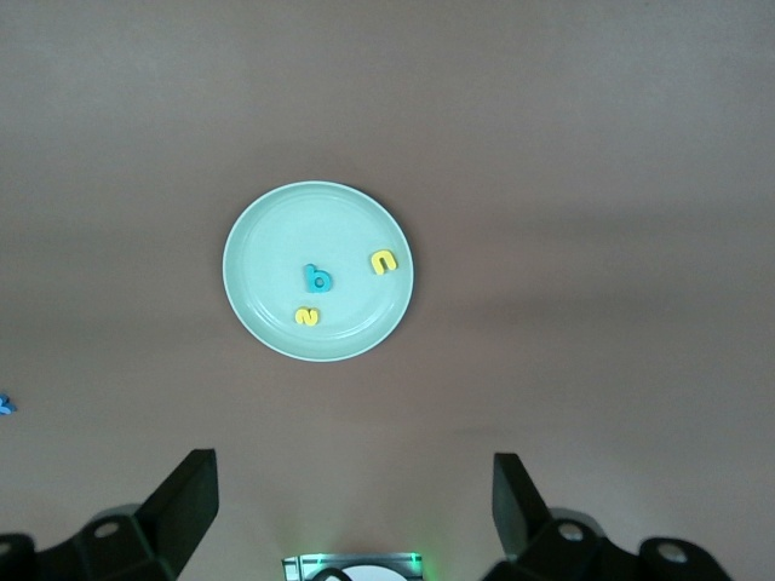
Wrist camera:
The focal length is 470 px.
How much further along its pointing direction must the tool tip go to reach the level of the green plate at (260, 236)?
34.4 cm
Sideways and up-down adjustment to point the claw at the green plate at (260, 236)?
left: 12.3 cm, then up: 8.0 cm
